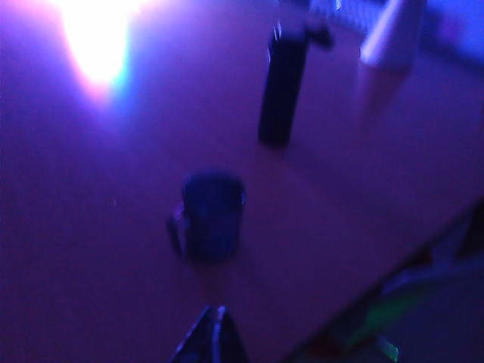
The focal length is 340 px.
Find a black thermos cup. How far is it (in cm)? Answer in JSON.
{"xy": [288, 48], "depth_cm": 55.7}
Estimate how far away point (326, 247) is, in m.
0.493
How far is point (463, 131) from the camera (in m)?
0.777
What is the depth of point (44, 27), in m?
1.043
